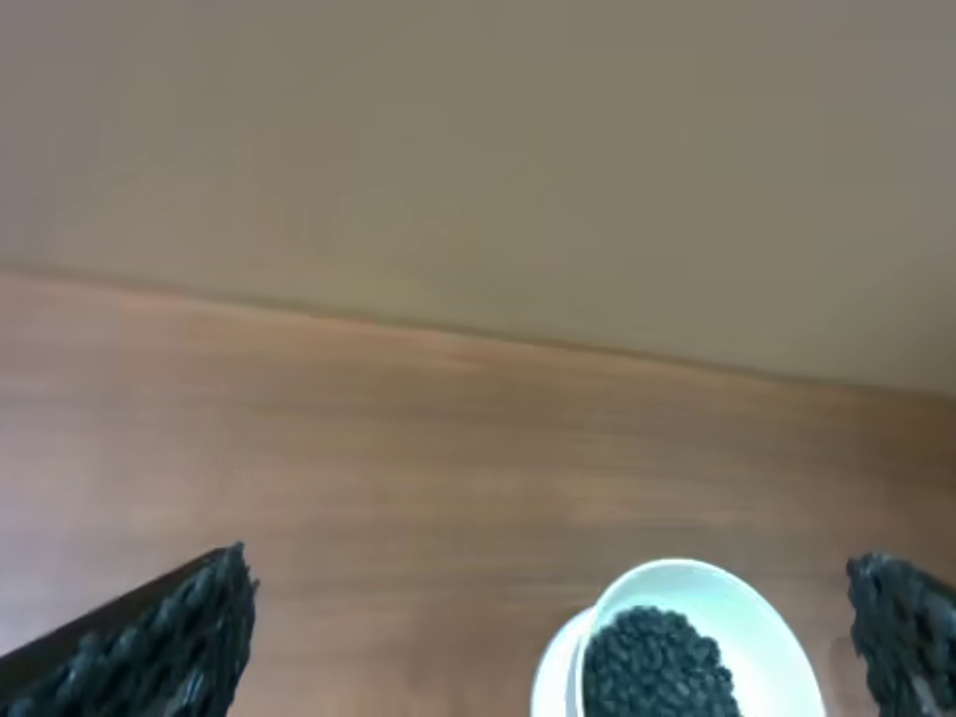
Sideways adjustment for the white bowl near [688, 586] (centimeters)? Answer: Right: 8.2 cm.
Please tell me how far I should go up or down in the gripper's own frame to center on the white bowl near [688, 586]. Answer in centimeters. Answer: Down: 25.6 cm.
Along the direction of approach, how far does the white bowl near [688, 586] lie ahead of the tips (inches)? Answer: 9.9 in.
